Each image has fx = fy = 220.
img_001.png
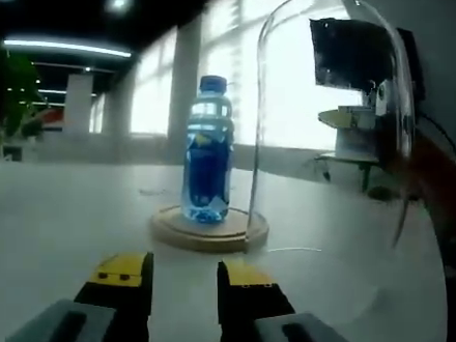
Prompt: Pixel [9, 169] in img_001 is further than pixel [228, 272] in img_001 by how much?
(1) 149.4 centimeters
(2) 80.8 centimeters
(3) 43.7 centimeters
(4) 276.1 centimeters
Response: (3)

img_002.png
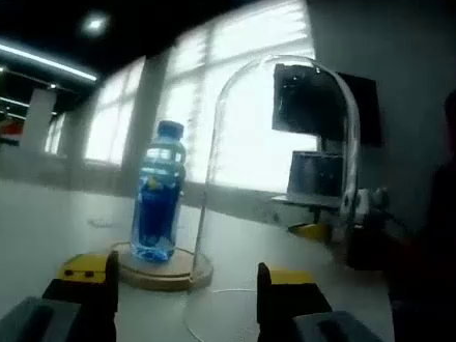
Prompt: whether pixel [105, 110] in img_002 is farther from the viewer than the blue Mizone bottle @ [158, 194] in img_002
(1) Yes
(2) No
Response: (1)

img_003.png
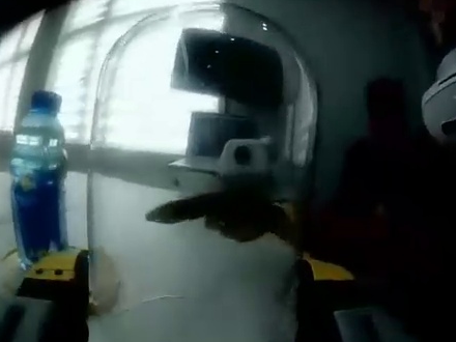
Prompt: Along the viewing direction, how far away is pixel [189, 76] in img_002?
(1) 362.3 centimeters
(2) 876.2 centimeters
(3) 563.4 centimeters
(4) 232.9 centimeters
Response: (4)

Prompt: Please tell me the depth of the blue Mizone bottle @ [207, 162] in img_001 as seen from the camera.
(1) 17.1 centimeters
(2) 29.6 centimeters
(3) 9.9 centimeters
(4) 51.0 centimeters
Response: (2)

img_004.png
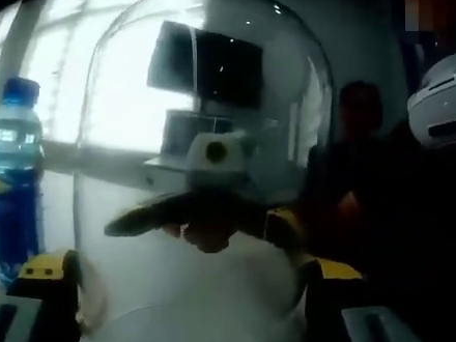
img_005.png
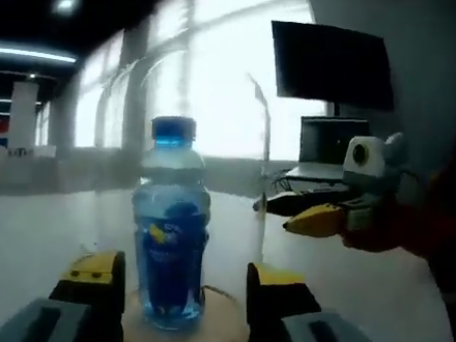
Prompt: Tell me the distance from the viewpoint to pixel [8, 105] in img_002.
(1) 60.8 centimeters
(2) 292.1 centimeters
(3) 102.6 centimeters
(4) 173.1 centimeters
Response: (2)

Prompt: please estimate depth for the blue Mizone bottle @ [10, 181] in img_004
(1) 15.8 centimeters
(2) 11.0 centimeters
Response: (2)

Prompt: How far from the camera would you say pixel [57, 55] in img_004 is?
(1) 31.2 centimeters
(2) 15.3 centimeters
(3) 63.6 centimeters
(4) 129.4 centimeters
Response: (4)

